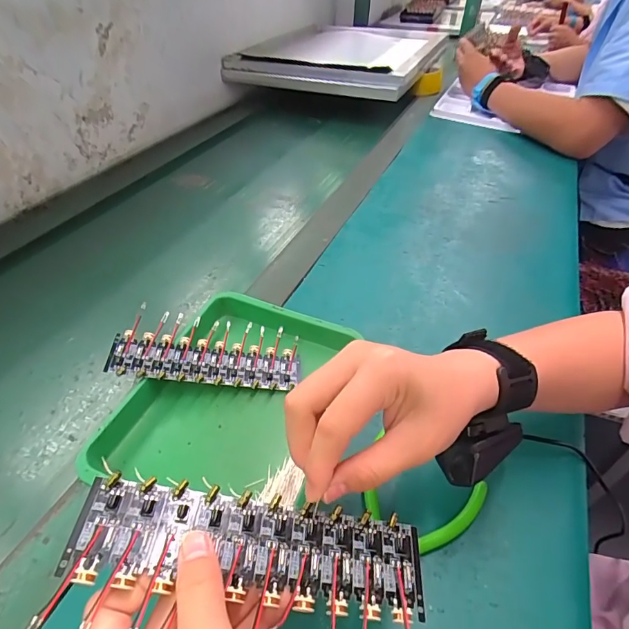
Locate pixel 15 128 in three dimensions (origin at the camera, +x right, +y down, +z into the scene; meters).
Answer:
(-0.426, -0.266, 0.592)

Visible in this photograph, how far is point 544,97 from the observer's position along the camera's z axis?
779 mm

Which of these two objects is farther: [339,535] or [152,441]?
[152,441]

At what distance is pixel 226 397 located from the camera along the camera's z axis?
1.177ft

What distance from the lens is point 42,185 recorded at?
0.651 meters

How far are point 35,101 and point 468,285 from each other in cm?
66.2

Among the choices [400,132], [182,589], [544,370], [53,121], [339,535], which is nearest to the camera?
[182,589]

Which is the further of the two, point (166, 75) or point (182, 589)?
point (166, 75)

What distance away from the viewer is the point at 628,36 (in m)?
0.634

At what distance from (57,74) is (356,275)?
0.546 m

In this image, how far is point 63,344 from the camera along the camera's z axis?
42.6cm

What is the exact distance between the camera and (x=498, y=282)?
51.7 centimetres

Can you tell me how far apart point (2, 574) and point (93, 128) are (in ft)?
2.216

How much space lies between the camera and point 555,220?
1.970 feet

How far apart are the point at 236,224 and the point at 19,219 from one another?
1.101 feet

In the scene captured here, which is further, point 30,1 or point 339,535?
point 30,1

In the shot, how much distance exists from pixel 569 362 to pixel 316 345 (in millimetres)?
216

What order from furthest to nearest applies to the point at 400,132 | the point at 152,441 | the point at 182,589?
the point at 400,132
the point at 152,441
the point at 182,589

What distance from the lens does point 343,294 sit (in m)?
0.466

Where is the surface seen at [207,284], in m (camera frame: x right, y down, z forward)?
(-0.128, -0.036, 0.499)

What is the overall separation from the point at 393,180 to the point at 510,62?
0.458 metres

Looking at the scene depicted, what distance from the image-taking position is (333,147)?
3.043 feet

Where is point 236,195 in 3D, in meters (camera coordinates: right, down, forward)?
(-0.120, -0.184, 0.643)
